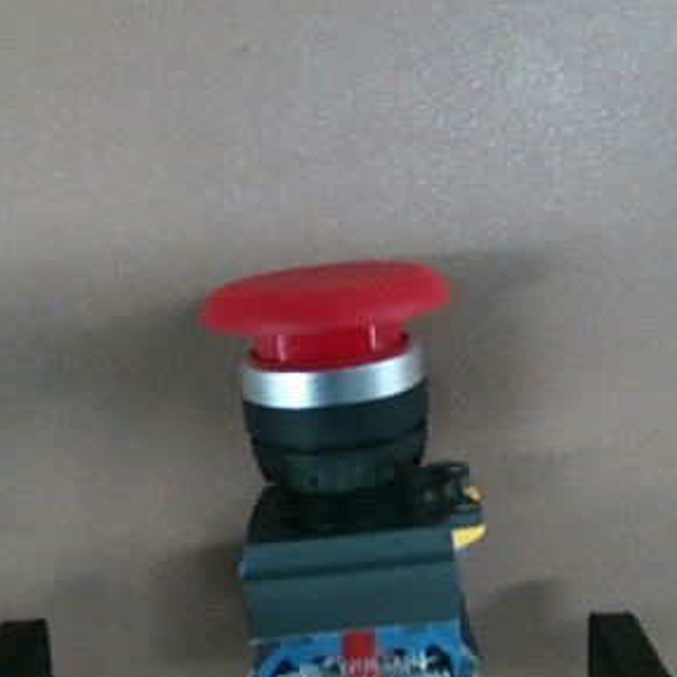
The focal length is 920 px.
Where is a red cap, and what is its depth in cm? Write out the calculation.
Pixel: (324, 303)
Endpoints: (204, 324), (439, 308)
Size in pixels = √((439 − 204)² + (324 − 308)²) = 236 px
Actual size ≈ 3.9 cm
Depth = focal length × actual size / size in pixels = 920 × 3.9 / 236 = 15.2 cm
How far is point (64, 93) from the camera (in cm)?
15.8
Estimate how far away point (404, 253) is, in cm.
16.1
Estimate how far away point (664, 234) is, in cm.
16.1
